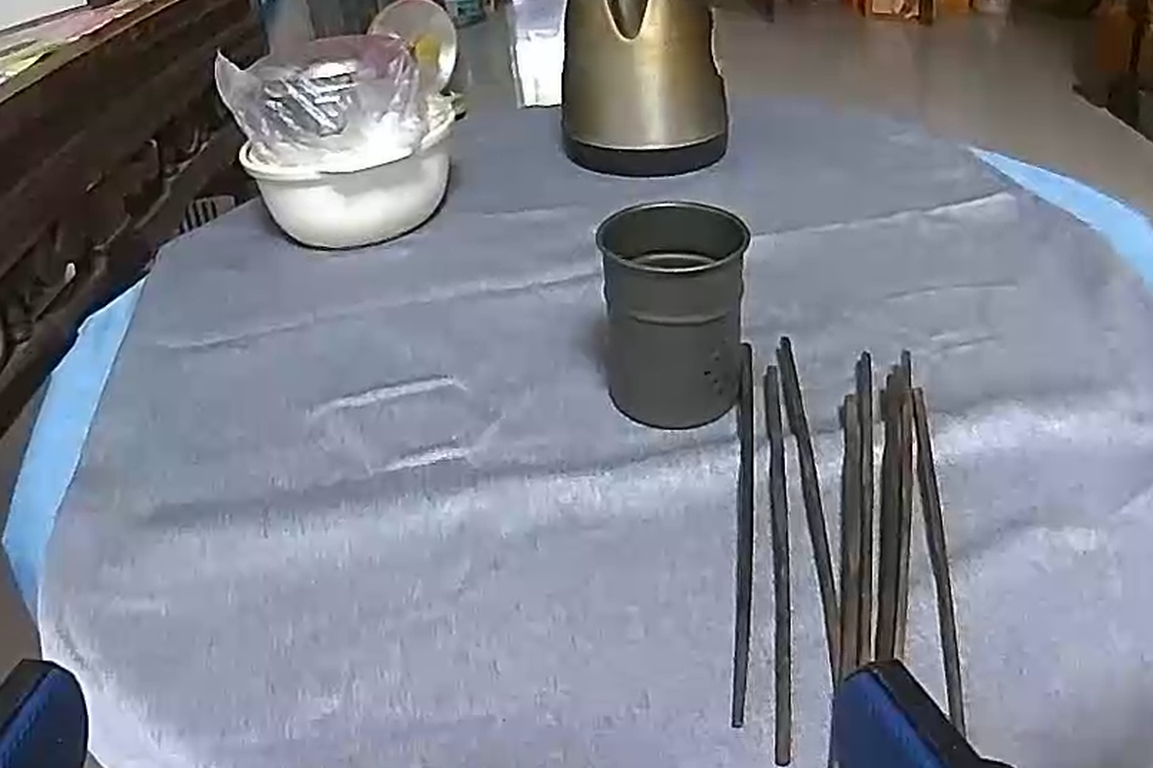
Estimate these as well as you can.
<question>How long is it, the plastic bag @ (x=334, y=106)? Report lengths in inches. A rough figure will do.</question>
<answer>6 inches</answer>
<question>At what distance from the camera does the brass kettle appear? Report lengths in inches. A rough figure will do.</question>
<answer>27 inches</answer>
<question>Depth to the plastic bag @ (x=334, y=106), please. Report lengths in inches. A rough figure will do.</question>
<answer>24 inches</answer>
